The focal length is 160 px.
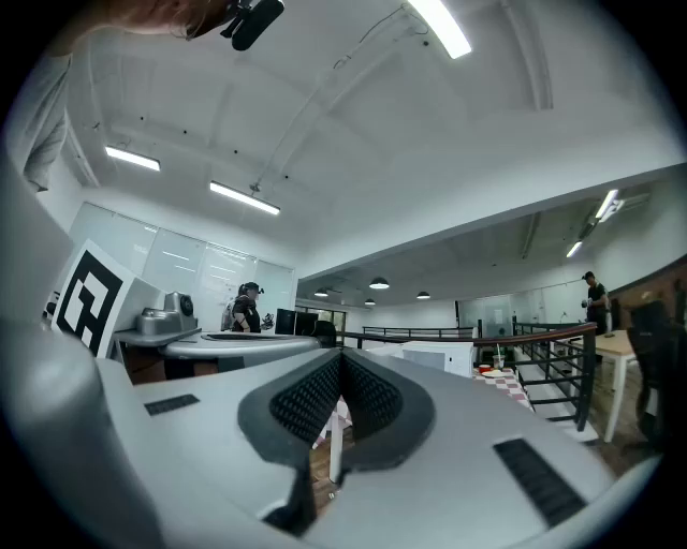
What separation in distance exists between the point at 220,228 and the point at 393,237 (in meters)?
3.524

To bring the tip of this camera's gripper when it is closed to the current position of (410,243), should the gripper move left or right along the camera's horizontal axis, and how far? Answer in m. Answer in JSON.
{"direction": "right", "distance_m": 0.873}

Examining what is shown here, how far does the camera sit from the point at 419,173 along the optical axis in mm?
2059

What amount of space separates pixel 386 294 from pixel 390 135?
639.6 cm

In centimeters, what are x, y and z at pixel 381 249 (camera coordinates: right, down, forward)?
(53.3, -34.2, 227.4)

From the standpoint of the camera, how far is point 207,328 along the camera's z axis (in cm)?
246.2

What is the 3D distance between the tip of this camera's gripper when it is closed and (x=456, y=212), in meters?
2.067

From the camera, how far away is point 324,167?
2.727m

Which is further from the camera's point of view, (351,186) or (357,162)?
(351,186)

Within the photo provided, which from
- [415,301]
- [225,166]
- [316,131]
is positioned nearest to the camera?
[316,131]

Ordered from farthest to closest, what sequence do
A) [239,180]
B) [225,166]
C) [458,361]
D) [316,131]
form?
[239,180] > [225,166] > [316,131] > [458,361]

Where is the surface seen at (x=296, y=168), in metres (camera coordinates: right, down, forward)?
(-0.916, -2.007, 2.730)

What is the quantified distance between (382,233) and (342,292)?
5081mm

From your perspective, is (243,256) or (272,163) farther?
(243,256)

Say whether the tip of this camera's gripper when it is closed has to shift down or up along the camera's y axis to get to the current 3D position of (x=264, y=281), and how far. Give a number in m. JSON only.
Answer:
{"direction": "down", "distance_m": 0.140}

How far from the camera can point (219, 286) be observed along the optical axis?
9.171 ft

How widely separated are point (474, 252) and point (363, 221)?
4171 millimetres

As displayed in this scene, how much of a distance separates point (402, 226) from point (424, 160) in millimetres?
1151

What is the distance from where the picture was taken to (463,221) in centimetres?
147.7

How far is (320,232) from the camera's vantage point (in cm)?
387.6

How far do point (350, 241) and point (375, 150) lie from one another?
5.496 feet

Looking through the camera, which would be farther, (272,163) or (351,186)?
(351,186)

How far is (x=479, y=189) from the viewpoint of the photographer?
1.379m

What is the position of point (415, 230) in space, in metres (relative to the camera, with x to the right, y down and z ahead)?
(0.911, -0.551, 1.928)

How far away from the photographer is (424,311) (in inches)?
249.58

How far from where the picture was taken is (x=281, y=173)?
9.153ft

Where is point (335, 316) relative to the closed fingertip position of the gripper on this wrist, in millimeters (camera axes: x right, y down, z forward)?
(-428, 2054, 7488)
